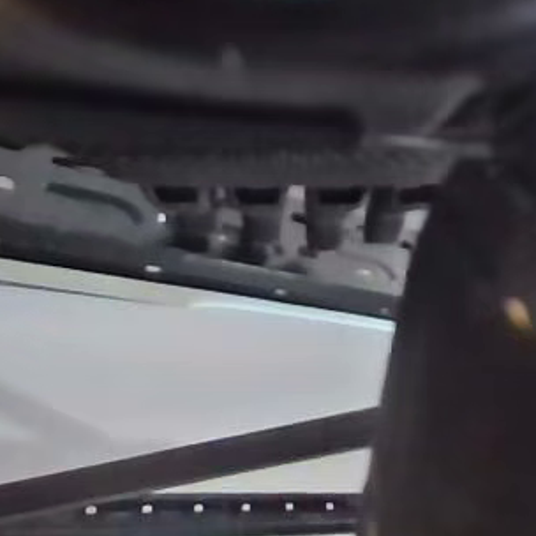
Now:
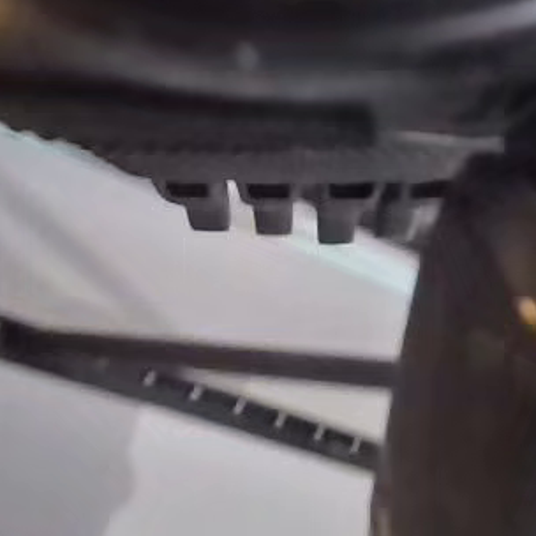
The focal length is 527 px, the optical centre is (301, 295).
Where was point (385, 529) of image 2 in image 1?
on the gripper
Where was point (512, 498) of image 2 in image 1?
on the gripper
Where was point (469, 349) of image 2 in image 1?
on the gripper
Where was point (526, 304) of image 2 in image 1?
moved
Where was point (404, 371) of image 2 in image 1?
on the gripper
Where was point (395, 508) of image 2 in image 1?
on the gripper
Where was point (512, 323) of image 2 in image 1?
on the gripper
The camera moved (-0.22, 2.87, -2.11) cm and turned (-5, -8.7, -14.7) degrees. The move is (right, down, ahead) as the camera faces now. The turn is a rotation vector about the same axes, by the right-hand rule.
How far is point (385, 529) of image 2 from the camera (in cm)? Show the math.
Match in image 1: it moves with the camera, so can't triangulate
Estimated depth ≈ 6.8 cm
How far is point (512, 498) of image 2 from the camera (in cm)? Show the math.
Match in image 1: it moves with the camera, so can't triangulate
Estimated depth ≈ 5.4 cm
